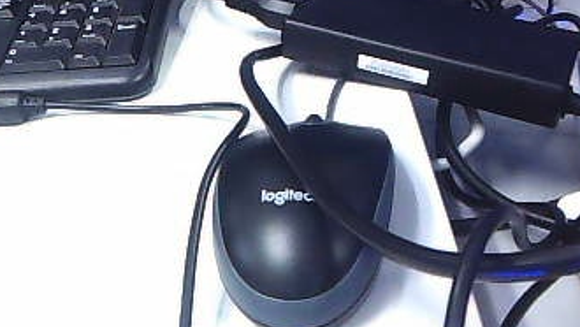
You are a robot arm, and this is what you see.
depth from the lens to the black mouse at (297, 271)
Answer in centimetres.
about 24.0 centimetres

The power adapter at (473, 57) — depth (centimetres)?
about 35.8 centimetres

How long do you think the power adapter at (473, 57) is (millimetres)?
about 127 millimetres

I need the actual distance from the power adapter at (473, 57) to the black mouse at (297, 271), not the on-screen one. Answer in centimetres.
about 16.5 centimetres

